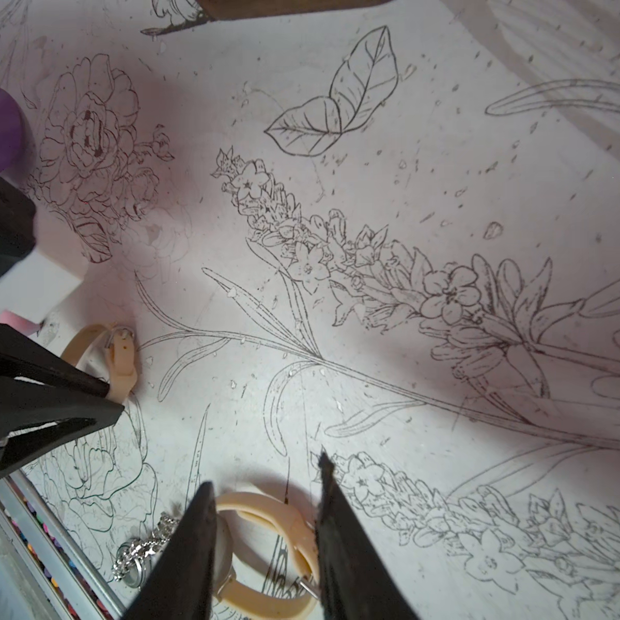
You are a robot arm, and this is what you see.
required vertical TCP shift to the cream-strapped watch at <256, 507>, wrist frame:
down: 0.07 meters
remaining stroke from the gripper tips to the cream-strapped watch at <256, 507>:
0.05 meters
